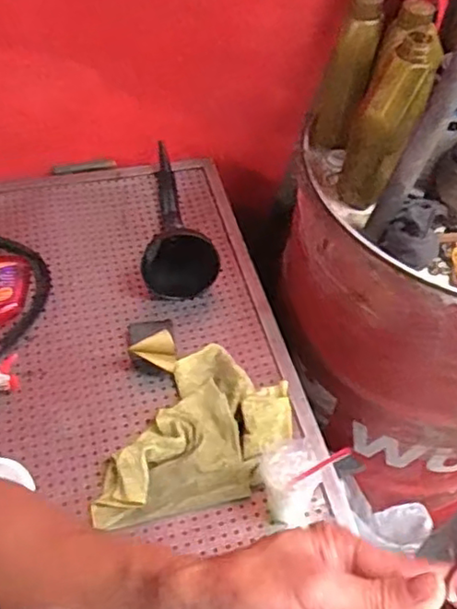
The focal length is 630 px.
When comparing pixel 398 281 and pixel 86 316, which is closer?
pixel 398 281

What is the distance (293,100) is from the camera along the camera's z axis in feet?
3.928

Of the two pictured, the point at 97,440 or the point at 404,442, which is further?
the point at 404,442

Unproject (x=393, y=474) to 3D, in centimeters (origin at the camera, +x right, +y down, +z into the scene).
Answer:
(30.4, 31.1, 116.8)

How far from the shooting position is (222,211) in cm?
118.6

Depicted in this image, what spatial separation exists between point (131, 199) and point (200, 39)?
12.52 inches

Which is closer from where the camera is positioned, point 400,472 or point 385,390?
point 385,390

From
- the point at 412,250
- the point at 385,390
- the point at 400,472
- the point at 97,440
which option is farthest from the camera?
the point at 400,472

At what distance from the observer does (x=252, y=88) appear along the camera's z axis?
46.62 inches

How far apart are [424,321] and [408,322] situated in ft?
0.086

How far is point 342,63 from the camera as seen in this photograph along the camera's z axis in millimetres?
860

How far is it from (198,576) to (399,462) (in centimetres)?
87.8

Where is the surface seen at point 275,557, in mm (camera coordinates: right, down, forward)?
(23, 125, 315)

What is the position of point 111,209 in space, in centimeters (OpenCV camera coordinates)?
(-21.9, -17.8, 117.0)

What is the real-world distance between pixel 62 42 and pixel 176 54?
0.206 metres

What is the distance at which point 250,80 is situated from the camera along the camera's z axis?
1.176 m

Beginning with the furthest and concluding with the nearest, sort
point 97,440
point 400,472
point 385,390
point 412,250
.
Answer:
point 400,472 > point 385,390 > point 97,440 > point 412,250

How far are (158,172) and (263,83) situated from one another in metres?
0.264

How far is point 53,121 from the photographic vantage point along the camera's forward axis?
3.884 feet

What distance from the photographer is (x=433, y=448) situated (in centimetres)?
107.7

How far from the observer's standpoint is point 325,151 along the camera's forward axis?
957 millimetres

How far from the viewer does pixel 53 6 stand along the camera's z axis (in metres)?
1.052

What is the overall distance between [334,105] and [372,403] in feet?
1.575
